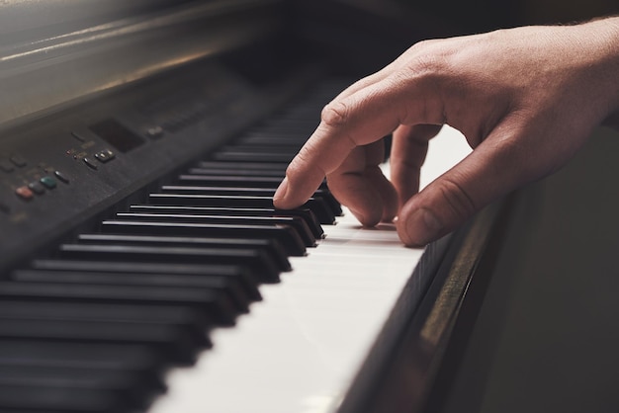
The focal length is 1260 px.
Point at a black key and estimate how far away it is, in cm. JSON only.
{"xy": [138, 280], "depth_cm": 45.1}
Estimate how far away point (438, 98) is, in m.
0.545
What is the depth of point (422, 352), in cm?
45.8
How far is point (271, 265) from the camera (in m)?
0.477
